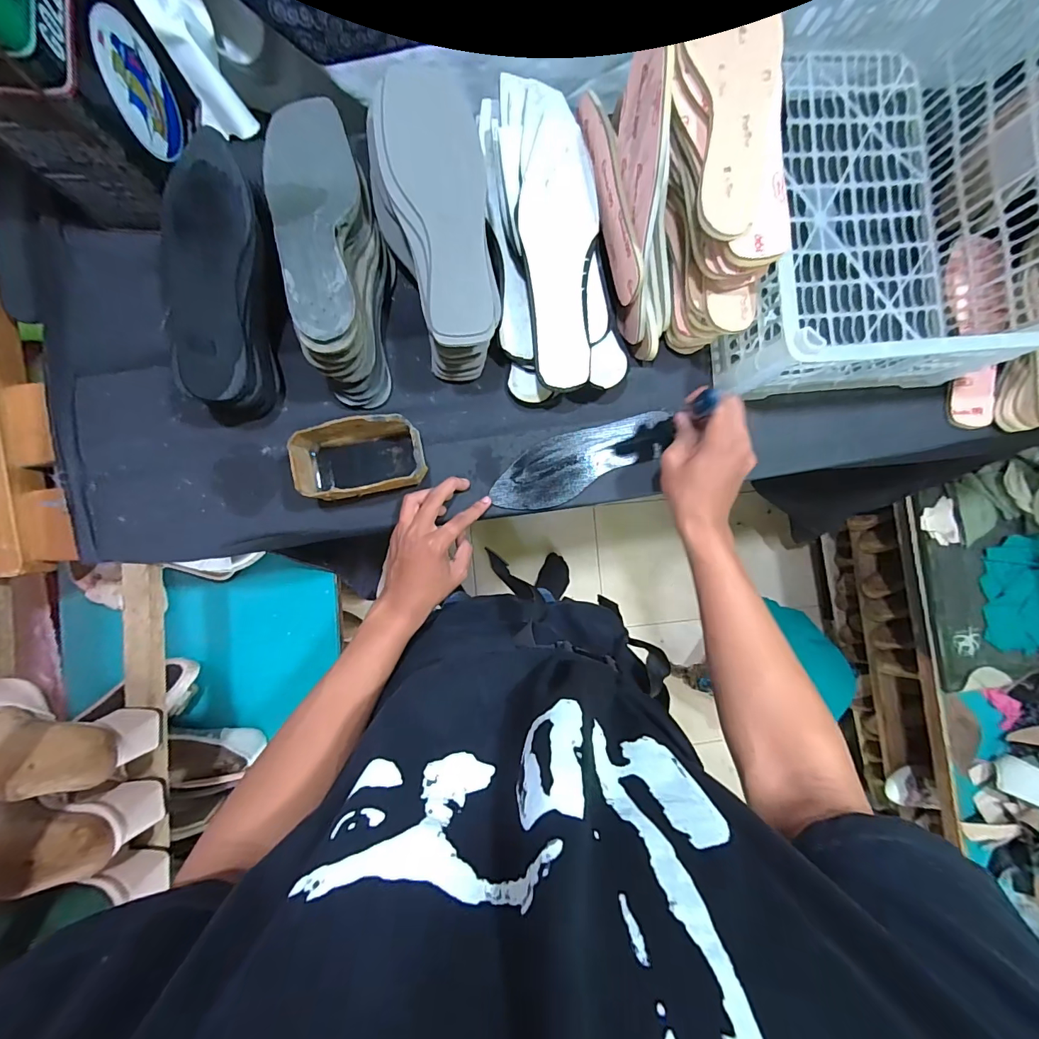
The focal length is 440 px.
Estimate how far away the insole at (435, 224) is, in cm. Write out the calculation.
Endpoints: (406, 65), (467, 345)
Physical span ≈ 27.2 cm
Span in pixels = √((467 − 406)² + (345 − 65)²) = 287 px
Depth = focal length × physical span ÷ span in pixels = 440 × 27.2 ÷ 287 = 41.7 cm
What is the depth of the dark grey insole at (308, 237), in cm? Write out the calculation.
Endpoints: (294, 101), (341, 337)
Physical span ≈ 22.2 cm
Span in pixels = √((341 − 294)² + (337 − 101)²) = 241 px
Depth = focal length × physical span ÷ span in pixels = 440 × 22.2 ÷ 241 = 40.5 cm
